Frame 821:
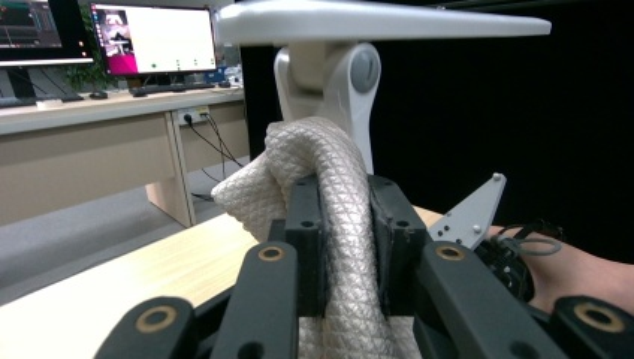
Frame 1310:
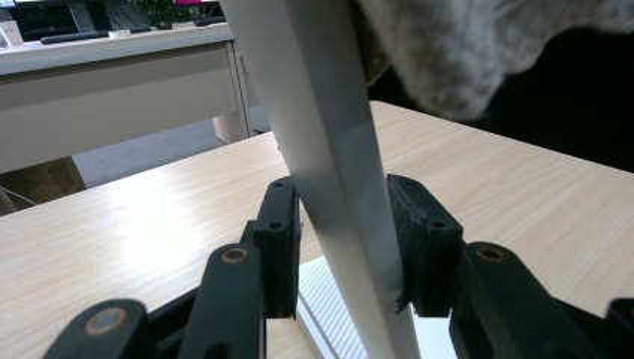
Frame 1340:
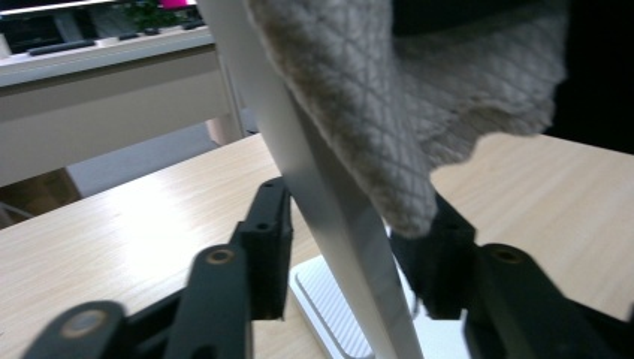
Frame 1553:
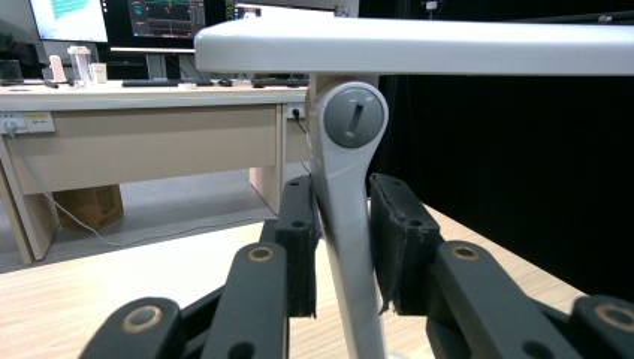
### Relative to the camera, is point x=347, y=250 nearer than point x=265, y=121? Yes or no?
Yes.

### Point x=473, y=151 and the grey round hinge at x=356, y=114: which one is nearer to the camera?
The grey round hinge at x=356, y=114.

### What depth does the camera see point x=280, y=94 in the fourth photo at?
1.68 m.

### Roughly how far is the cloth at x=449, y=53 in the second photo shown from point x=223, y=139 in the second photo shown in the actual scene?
2.21 m.

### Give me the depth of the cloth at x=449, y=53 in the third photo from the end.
0.05 m.

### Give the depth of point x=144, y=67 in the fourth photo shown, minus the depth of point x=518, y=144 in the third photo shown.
3.23 m.

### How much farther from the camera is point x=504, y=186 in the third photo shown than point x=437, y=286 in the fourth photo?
0.28 m.

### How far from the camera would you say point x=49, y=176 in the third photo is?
1.54 m.

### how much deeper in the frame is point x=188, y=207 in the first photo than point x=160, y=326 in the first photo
1.77 m.

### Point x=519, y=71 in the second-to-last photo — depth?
0.06 m.

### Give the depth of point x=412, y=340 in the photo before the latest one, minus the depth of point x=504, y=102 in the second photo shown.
-1.01 m.

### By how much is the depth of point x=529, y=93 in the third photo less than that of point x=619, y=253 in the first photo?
0.93 m.

